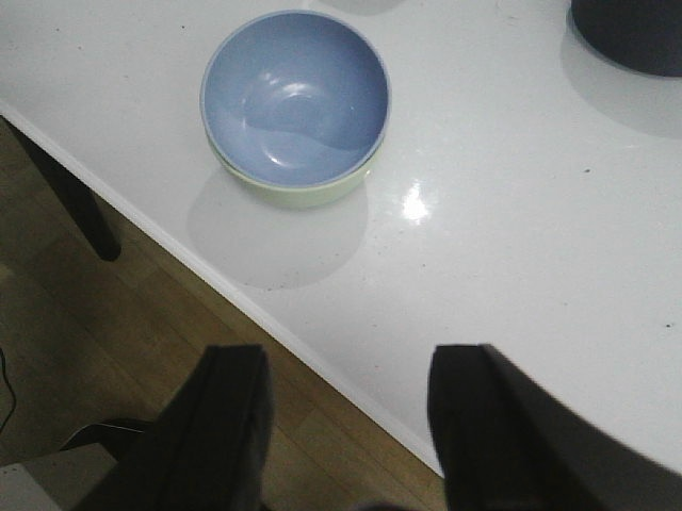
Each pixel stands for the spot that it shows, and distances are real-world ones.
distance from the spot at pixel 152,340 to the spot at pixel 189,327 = 8.1 cm
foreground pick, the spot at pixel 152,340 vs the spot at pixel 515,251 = the spot at pixel 515,251
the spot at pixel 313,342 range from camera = 36.6 cm
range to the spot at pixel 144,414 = 108.8 cm
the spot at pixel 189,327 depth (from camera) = 117.8 cm
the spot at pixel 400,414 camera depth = 34.5 cm
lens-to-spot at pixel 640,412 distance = 34.7 cm
